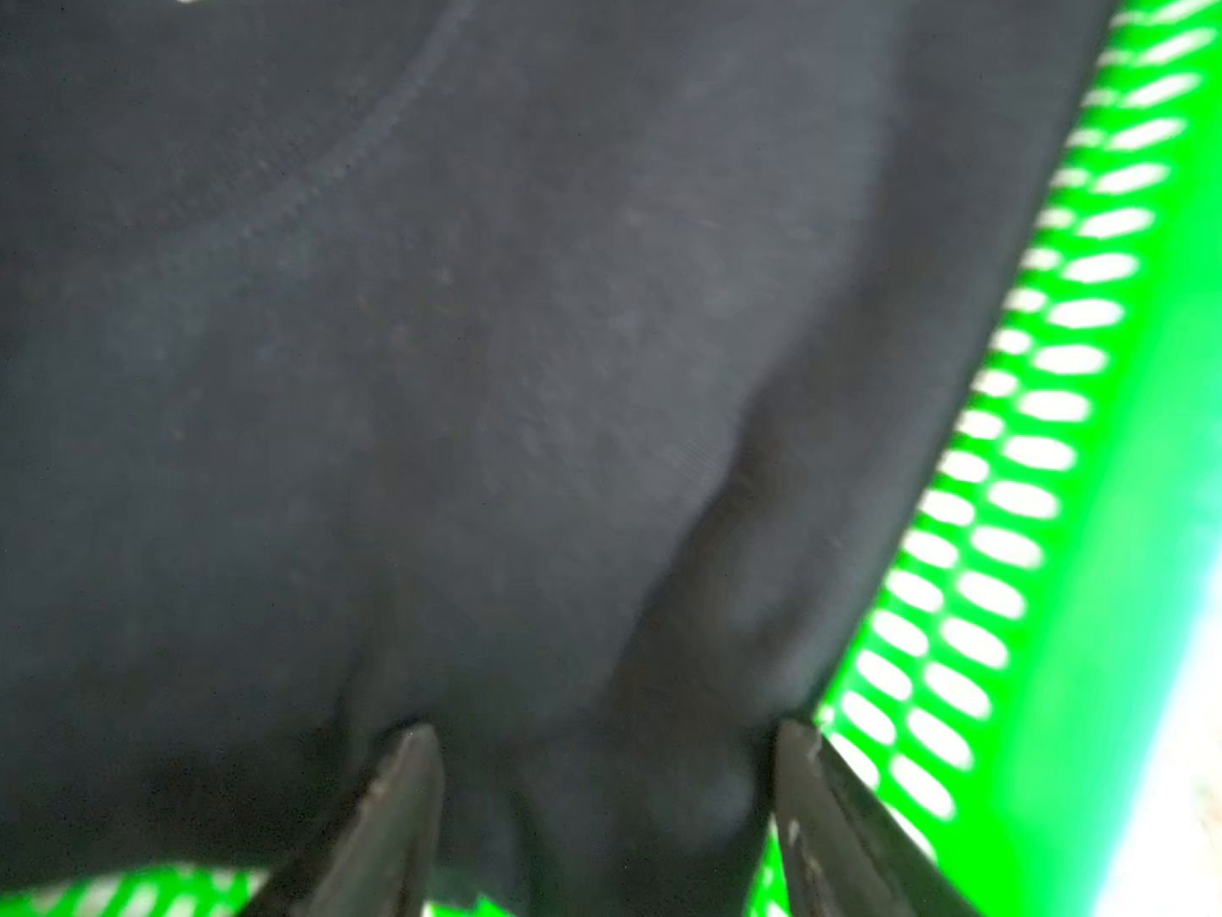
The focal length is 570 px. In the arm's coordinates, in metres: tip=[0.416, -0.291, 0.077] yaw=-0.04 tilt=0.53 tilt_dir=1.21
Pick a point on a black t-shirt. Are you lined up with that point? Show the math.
Black t-shirt: pixel (399, 318)
Where the gripper would land: (606, 733)
Gap right in the image ≈ -0.035 m
Gap up in the image ≈ 0.067 m
Image right, in the arm's axes = (cos(yaw), sin(yaw)) = (cos(-0.04), sin(-0.04)) = (0.999, -0.040)
Image up, in the arm's axes = (-sin(yaw), cos(yaw)) = (0.040, 0.999)
Move = gap right * image right + gap up * image up = -0.035 * (0.999, -0.040) + 0.067 * (0.040, 0.999) = (-0.032, 0.068) m
Target = tip + move = (0.416, -0.291) + (-0.032, 0.068) = (0.384, -0.223) m
Distance to move = sqrt((-0.032)^2 + 0.068^2) = 0.075 m
Lined up (within 0.02 m)? 0.075 >= 0.02, so no
